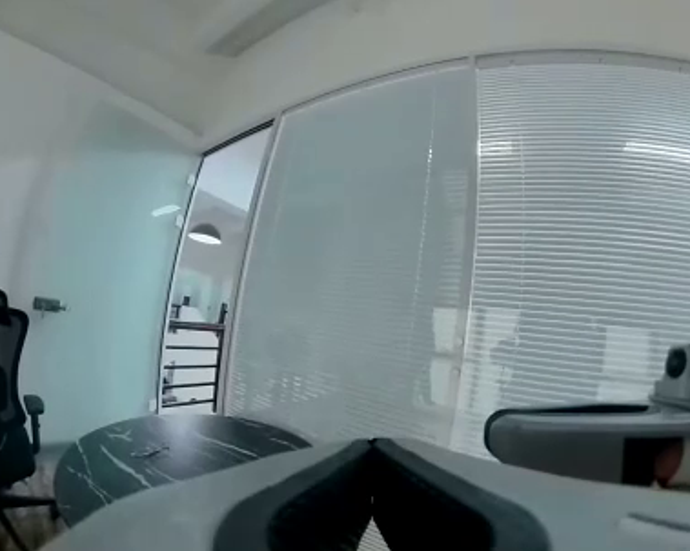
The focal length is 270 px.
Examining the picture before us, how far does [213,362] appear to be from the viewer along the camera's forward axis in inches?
100.42

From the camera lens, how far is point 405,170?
1.065 metres

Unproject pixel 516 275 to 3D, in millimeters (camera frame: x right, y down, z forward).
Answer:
(527, -10, 760)

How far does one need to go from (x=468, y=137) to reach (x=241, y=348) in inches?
54.28

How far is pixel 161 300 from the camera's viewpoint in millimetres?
1882

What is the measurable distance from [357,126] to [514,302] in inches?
41.74

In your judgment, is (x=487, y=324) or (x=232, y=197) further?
(x=232, y=197)

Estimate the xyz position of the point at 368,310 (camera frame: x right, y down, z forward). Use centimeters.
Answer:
(8.6, 12.6, 99.3)

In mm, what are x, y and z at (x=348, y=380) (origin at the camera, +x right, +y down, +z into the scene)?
(9, 387, 960)

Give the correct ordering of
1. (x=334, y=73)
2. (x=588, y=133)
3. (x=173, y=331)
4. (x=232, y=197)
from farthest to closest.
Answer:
(x=232, y=197) → (x=173, y=331) → (x=334, y=73) → (x=588, y=133)

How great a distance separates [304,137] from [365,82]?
0.427m

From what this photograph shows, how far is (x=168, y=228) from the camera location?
1.929 meters

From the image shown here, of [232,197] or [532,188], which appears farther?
[232,197]

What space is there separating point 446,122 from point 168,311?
216.7cm

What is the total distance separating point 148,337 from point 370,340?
1.762m

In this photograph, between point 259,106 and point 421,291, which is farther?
point 259,106

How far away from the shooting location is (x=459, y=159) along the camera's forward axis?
95.3 cm

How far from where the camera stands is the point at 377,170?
3.722 ft

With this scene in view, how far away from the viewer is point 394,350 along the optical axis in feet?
2.960

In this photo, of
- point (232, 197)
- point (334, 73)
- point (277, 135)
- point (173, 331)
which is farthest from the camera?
point (232, 197)

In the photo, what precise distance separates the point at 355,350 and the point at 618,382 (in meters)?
0.859

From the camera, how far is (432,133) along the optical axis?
1041mm

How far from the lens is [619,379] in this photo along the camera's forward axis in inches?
20.51
